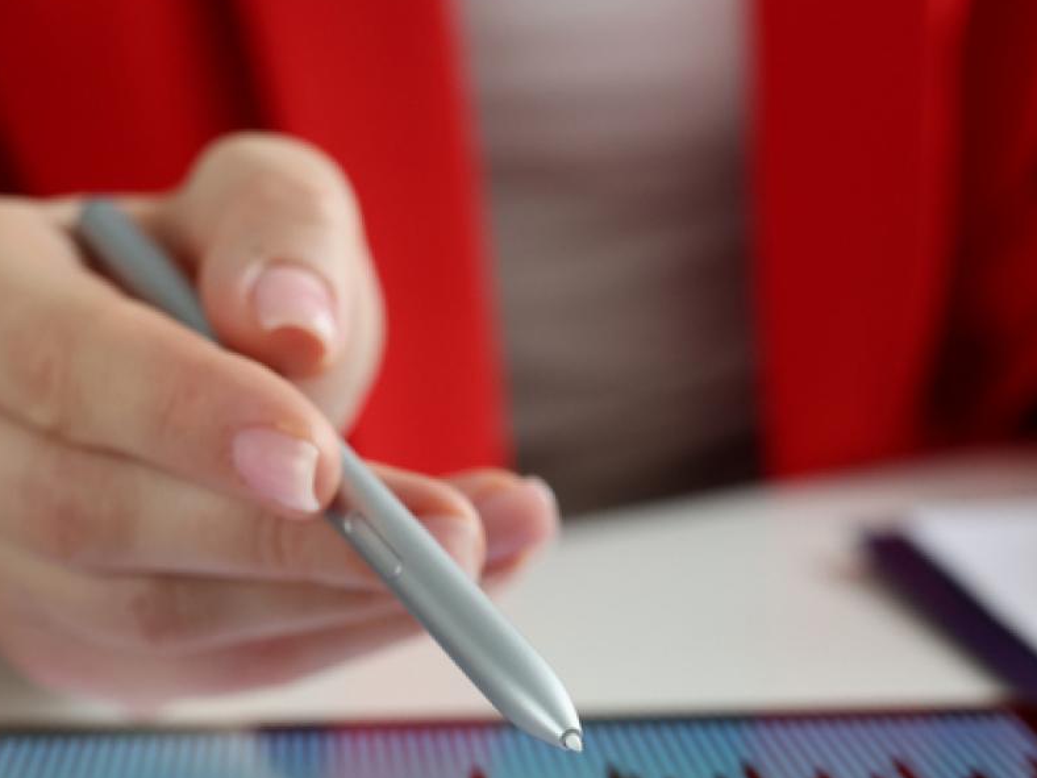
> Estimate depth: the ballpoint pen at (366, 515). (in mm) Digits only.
436
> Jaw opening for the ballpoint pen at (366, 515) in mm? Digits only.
9
